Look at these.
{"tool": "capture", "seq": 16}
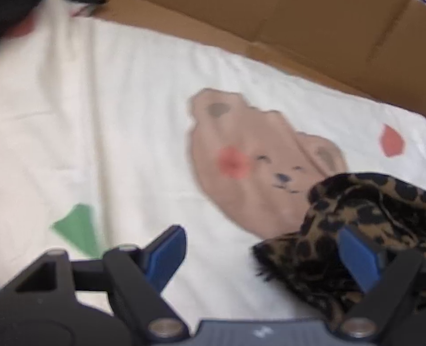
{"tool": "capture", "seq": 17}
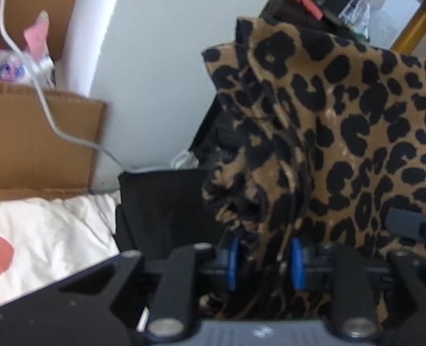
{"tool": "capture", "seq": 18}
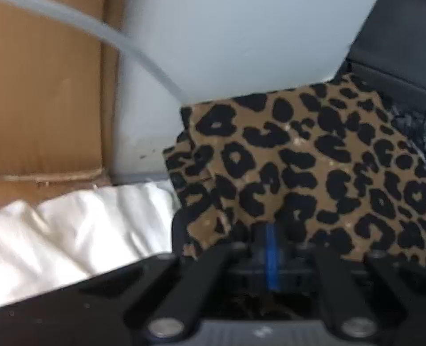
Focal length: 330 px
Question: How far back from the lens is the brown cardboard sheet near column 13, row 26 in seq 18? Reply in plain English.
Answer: 14 centimetres, roughly.

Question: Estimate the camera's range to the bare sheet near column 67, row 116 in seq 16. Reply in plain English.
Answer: It's 29 centimetres away.

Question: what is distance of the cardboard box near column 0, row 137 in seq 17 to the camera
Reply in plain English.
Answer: The cardboard box near column 0, row 137 in seq 17 sits about 44 centimetres away.

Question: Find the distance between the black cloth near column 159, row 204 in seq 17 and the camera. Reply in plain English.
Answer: Its depth is about 60 centimetres.

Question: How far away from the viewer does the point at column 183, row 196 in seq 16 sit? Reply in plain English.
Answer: Approximately 29 centimetres.

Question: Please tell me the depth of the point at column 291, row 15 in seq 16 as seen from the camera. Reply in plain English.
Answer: Maybe 50 centimetres.

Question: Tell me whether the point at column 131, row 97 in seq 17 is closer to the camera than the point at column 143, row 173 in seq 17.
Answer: yes

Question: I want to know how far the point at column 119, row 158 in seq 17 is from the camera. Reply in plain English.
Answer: Roughly 58 centimetres.

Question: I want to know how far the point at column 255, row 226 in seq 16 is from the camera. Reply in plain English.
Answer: 30 centimetres from the camera.

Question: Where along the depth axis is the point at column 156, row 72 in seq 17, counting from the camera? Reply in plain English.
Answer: Close to 48 centimetres.

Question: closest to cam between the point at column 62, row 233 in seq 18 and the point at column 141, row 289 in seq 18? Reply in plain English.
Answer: The point at column 141, row 289 in seq 18 is closer.

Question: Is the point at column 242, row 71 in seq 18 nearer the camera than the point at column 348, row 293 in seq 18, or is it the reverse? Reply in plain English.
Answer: Looks like the point at column 348, row 293 in seq 18.

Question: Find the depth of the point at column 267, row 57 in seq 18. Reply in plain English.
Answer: Roughly 22 centimetres.

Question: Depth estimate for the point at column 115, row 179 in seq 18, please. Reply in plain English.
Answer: 27 centimetres.

